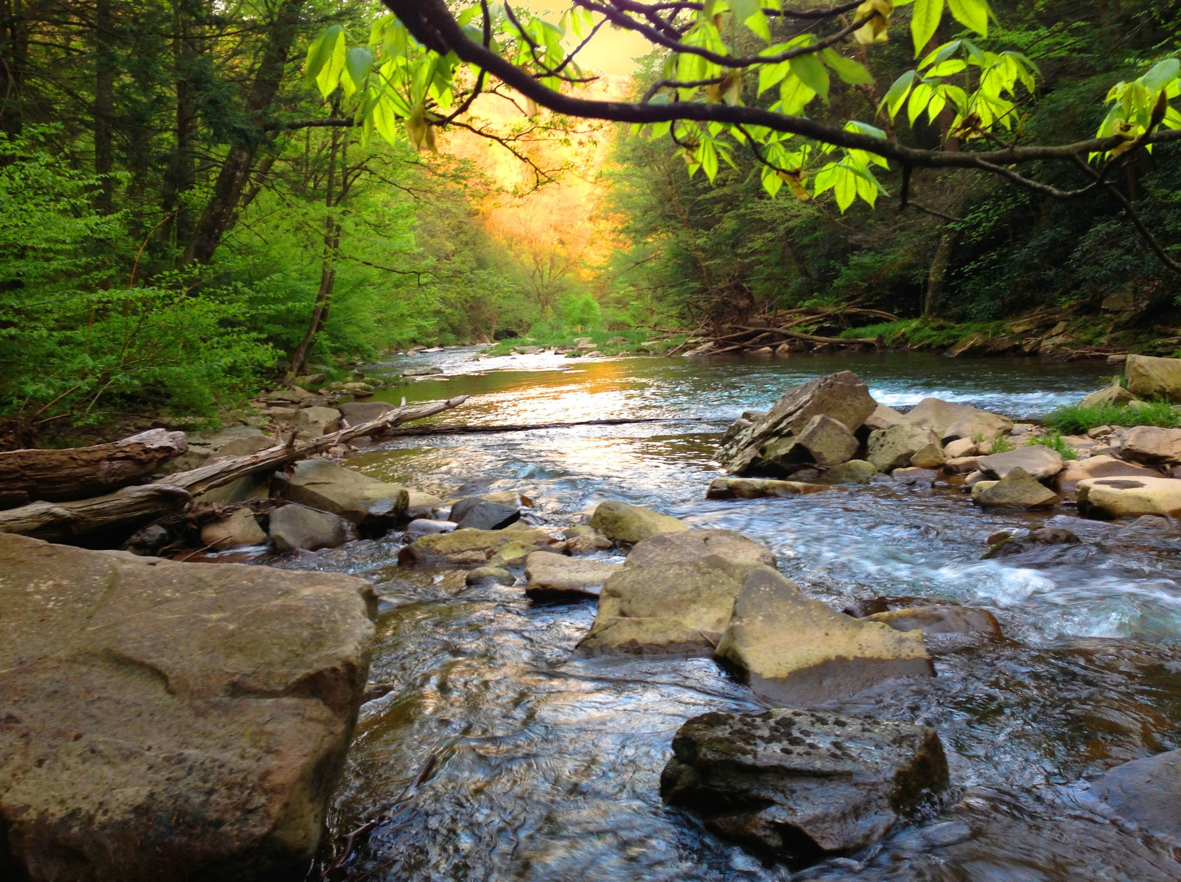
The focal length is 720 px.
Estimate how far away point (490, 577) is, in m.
5.04
